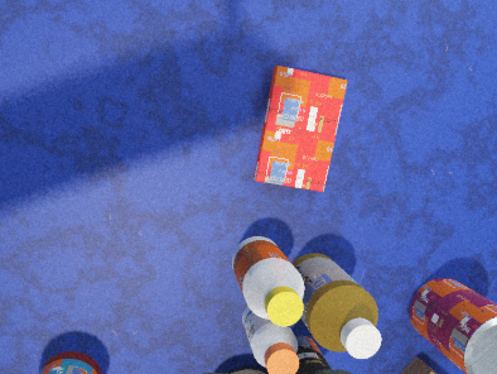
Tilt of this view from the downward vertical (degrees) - 13 deg
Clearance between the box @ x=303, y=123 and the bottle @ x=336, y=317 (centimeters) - 7 centimetres
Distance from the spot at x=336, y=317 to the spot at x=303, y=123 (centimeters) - 19 centimetres
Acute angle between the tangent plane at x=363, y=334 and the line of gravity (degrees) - 90 deg
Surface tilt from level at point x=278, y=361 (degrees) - 0 deg
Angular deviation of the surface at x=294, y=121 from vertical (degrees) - 90 deg
